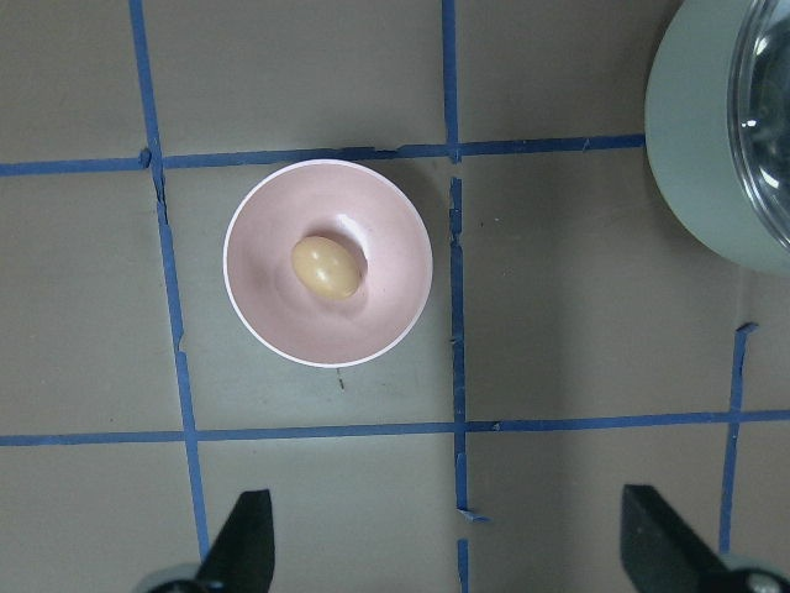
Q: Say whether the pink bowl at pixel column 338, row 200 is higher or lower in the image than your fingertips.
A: Higher
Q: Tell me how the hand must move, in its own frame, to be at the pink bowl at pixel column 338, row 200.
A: Left by 6.0 cm, then up by 10.3 cm, then forward by 30.2 cm
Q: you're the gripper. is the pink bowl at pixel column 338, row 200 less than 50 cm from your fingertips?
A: Yes
